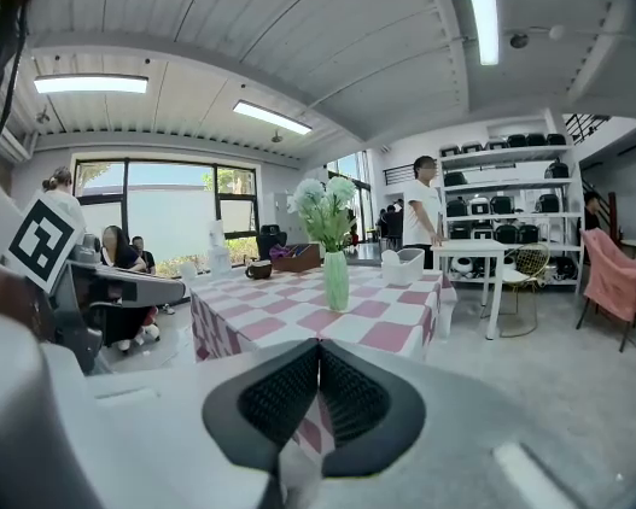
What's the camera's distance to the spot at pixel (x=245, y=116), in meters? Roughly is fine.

2.3 m.

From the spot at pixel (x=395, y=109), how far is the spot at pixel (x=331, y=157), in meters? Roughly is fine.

1.7 m.

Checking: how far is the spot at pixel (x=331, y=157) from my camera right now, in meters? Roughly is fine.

3.8 m.

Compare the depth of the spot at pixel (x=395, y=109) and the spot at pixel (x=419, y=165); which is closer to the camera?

The spot at pixel (x=419, y=165).

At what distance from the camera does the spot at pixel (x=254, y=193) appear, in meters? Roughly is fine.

3.9 m.

